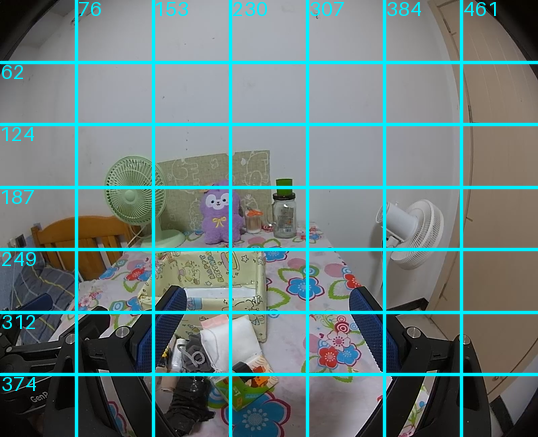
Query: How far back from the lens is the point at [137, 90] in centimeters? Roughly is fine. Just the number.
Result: 55
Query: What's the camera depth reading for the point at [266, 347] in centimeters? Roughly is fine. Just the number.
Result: 29
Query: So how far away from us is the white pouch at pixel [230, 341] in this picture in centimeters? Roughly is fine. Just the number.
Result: 23
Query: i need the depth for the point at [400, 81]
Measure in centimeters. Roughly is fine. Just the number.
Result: 59
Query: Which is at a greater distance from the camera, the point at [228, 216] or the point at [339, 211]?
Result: point at [339, 211]
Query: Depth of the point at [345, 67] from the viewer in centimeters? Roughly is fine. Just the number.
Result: 58
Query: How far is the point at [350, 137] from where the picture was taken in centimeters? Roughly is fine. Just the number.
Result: 70
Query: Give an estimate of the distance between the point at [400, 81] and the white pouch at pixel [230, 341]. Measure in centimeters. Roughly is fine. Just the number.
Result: 108
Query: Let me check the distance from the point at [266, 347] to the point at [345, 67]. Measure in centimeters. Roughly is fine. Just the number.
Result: 92
